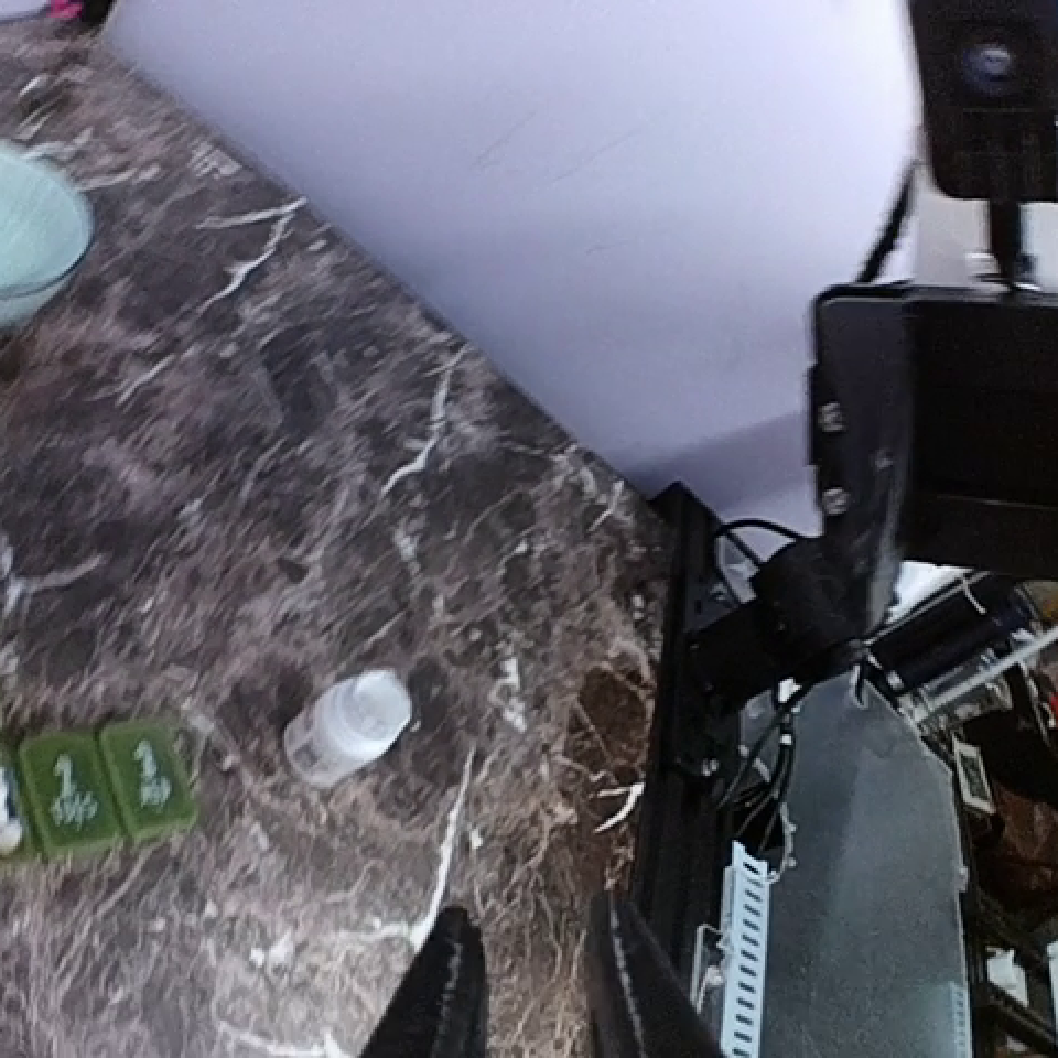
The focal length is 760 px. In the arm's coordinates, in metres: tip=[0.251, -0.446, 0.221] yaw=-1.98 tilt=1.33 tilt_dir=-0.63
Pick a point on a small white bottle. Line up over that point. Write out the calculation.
Small white bottle: at (351, 726)
Going straight down, the gripper lands at: (142, 1026)
Offset right in the image ≈ 0.036 m
Offset up in the image ≈ 0.117 m
Image right, in the arm's axes = (cos(yaw), sin(yaw)) = (cos(-1.98), sin(-1.98)) = (-0.398, -0.917)
Image up, in the arm's axes = (-sin(yaw), cos(yaw)) = (0.917, -0.398)
Move = offset right · image right + offset up · image up = 0.036 · (-0.398, -0.917) + 0.117 · (0.917, -0.398) = (0.093, -0.080) m
Target = tip + move = (0.251, -0.446) + (0.093, -0.080) = (0.344, -0.526) m
Distance to move = √(0.093² + (-0.080)²) = 0.123 m
Lined up before the move (within 0.02 m)? 0.123 ≥ 0.02, so no
